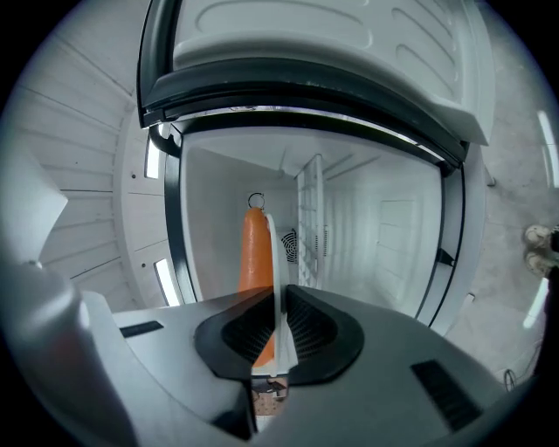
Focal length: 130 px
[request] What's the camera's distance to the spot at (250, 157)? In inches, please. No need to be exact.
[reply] Roughly 6 inches.
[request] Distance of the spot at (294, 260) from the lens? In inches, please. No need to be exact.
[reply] Roughly 13 inches.
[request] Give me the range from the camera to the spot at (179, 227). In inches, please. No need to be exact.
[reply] Roughly 5 inches.
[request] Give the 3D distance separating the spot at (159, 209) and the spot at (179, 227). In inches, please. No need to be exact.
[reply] Roughly 92 inches.
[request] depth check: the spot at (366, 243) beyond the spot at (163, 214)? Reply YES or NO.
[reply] NO.
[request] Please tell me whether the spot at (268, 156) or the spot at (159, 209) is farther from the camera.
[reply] The spot at (159, 209).
